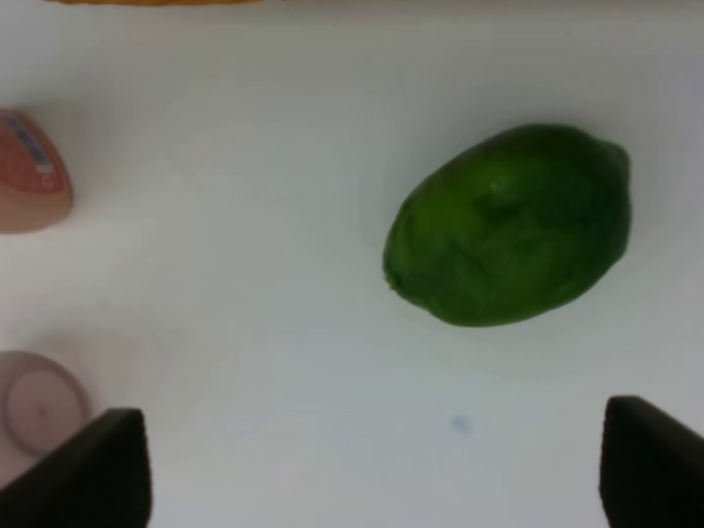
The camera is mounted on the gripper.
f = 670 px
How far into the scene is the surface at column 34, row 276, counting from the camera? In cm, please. 30.4 centimetres
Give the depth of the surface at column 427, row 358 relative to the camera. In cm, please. 29.2 centimetres
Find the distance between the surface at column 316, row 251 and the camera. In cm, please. 29.6 centimetres
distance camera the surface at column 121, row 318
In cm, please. 30.3 centimetres
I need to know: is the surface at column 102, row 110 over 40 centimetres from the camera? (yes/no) No
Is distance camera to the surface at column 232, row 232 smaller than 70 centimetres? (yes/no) Yes
